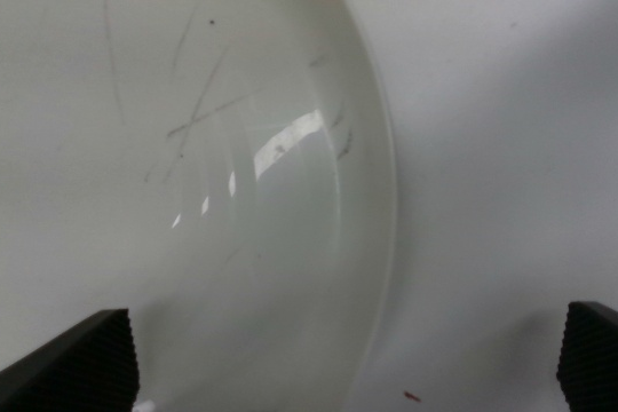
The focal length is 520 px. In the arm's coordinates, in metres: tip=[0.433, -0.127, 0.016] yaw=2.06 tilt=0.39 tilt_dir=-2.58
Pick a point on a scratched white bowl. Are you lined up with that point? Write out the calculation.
Scratched white bowl: at (179, 173)
Spot straight below the gripper: (354, 336)
Offset right in the image ≈ -0.045 m
Offset up in the image ≈ 0.042 m
Image right, in the arm's axes = (cos(yaw), sin(yaw)) = (cos(2.06), sin(2.06)) = (-0.470, 0.883)
Image up, in the arm's axes = (-sin(yaw), cos(yaw)) = (-0.883, -0.470)
Move = offset right × image right + offset up × image up = -0.045 × (-0.470, 0.883) + 0.042 × (-0.883, -0.470) = (-0.016, -0.059) m
Goal = tip + move = (0.433, -0.127) + (-0.016, -0.059) = (0.417, -0.186) m
Length of the move = √((-0.016)² + (-0.059)²) = 0.061 m
Lined up (within 0.02 m)? 0.061 ≥ 0.02, so no
